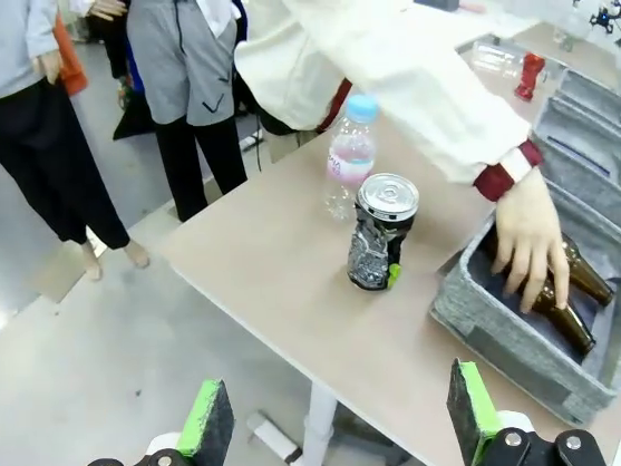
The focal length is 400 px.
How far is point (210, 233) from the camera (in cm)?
51.7
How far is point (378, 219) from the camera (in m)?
0.353
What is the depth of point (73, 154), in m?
1.157
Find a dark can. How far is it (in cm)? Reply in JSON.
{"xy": [387, 200], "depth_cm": 35.4}
